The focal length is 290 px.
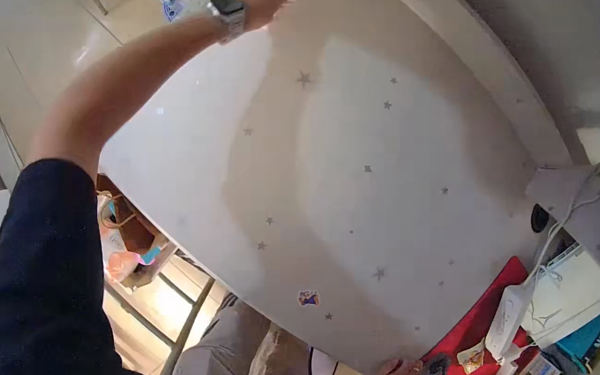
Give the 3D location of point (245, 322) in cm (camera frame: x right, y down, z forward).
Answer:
(-16.4, 41.9, 80.4)

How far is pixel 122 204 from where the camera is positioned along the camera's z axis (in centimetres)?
44.4

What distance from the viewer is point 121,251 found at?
584 millimetres

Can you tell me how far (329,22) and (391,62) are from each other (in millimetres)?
119

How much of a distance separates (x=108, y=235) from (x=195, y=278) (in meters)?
0.713

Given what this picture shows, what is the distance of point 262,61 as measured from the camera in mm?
410

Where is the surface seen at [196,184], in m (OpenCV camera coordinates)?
(-0.164, -0.003, 0.434)

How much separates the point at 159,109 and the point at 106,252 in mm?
408

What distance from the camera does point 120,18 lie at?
1.270m

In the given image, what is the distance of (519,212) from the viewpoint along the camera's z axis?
48.0 centimetres

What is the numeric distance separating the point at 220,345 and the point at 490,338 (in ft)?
2.154

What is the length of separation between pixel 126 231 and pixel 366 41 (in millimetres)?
537

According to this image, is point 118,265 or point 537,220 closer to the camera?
point 537,220

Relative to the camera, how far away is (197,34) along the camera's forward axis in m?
0.257

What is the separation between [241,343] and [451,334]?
53.4 cm

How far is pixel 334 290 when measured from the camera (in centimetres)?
46.4

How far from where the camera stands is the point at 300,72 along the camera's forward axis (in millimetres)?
416

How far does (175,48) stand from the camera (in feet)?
0.820

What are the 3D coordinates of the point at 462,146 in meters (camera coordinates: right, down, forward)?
(0.287, -0.068, 0.445)
